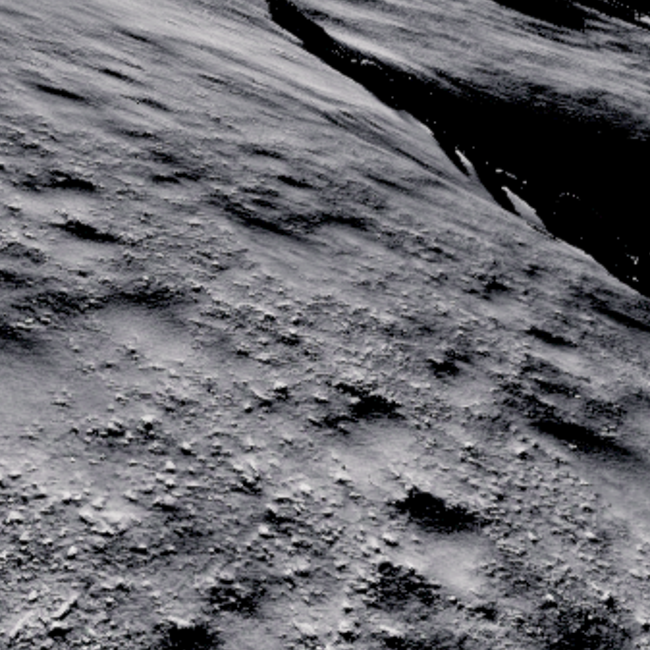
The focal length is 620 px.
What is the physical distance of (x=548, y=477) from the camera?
5984mm

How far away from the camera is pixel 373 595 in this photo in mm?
4140

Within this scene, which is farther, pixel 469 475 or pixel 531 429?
pixel 531 429

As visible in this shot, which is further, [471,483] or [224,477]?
[471,483]

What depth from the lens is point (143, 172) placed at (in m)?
7.61

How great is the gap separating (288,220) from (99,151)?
267 centimetres

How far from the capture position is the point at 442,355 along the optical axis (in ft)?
22.8

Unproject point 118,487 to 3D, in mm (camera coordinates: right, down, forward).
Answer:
(-1333, 1030, 3863)

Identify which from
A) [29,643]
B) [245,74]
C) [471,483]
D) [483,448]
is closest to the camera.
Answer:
[29,643]

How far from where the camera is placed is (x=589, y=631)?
186 inches

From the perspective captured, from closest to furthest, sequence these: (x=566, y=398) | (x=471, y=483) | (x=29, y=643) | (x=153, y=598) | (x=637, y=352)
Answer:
(x=29, y=643) → (x=153, y=598) → (x=471, y=483) → (x=566, y=398) → (x=637, y=352)

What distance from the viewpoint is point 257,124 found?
11088 mm

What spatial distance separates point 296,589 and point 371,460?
1443 mm

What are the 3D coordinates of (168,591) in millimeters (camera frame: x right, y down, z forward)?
(-902, 1493, 3506)

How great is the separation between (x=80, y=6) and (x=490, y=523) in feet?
45.7

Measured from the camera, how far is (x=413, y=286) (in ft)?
26.5

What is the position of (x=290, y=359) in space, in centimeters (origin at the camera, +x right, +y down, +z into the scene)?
(-35, 30, 573)

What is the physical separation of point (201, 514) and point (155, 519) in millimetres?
318

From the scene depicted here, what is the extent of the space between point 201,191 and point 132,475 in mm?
4747

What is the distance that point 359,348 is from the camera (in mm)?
6386

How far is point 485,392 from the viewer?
671 cm

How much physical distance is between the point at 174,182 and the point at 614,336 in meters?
6.40

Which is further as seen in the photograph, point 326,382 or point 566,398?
point 566,398
